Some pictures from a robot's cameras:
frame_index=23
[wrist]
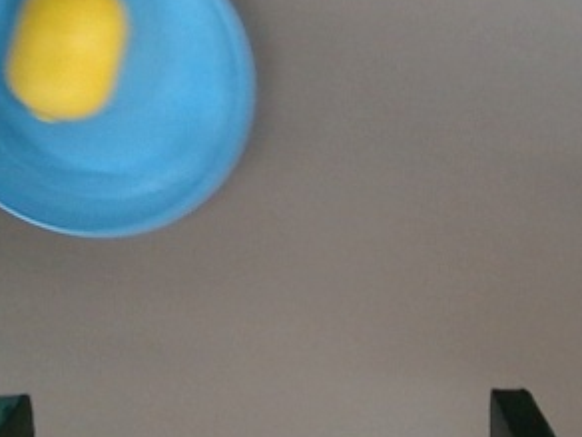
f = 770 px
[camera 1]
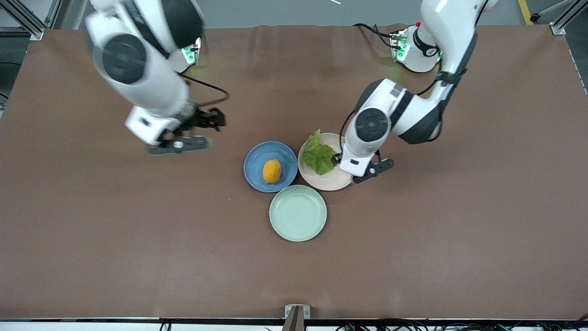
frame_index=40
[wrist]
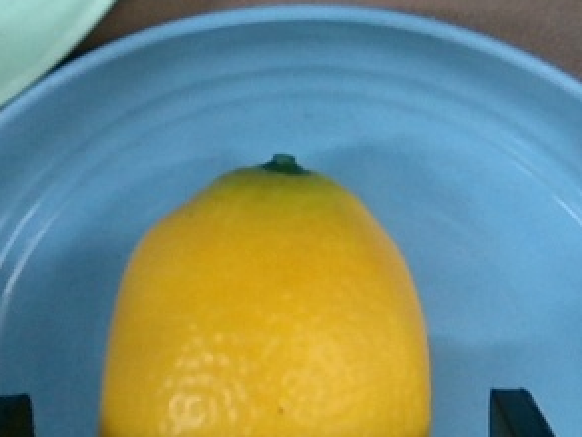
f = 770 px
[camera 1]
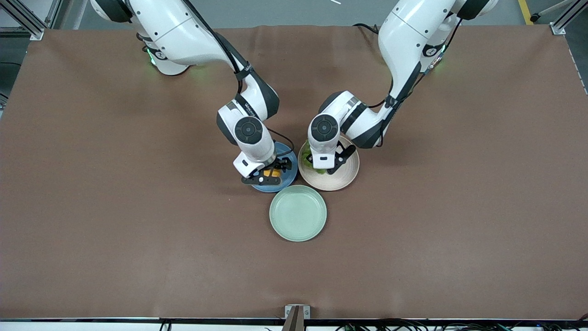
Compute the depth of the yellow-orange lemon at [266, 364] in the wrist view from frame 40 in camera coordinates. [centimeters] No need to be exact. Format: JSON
{"result_cm": 13}
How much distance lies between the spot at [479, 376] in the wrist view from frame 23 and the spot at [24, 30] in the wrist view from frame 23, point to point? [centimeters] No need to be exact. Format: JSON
{"result_cm": 38}
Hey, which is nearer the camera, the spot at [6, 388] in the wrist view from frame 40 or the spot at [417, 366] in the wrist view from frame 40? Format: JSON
{"result": "spot at [417, 366] in the wrist view from frame 40"}
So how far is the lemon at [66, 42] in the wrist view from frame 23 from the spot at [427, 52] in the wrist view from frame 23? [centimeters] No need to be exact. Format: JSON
{"result_cm": 21}
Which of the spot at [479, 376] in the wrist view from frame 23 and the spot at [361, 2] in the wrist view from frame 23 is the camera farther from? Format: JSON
{"result": "spot at [479, 376] in the wrist view from frame 23"}
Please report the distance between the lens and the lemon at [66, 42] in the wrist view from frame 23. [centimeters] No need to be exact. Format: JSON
{"result_cm": 41}
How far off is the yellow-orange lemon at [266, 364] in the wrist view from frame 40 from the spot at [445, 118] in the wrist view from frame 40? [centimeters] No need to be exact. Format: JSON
{"result_cm": 6}
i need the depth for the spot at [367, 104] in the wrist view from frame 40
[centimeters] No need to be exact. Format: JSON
{"result_cm": 16}
